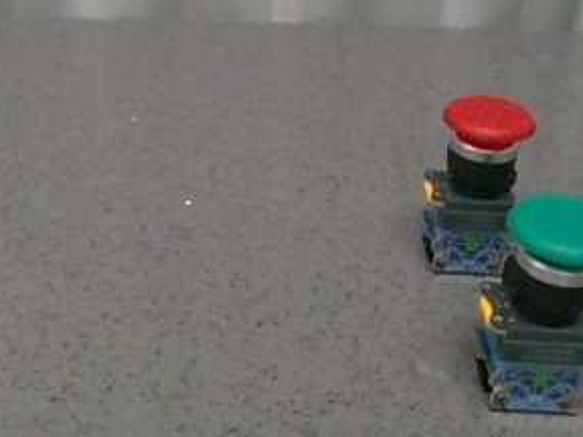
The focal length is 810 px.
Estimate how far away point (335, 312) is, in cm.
34.0
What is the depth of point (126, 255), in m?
0.37
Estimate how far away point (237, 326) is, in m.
0.33
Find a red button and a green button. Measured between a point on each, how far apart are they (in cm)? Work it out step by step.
Red button: at (484, 120), depth ≈ 33.8 cm
Green button: at (565, 231), depth ≈ 25.7 cm
Difference across the image ≈ 4.1 cm
Depth difference = 33.8 - 25.7 = 8.1 cm
Distance = sqrt(difference across the image^2 + depth difference^2) = sqrt(4.1^2 + 8.1^2) = 9.1 cm
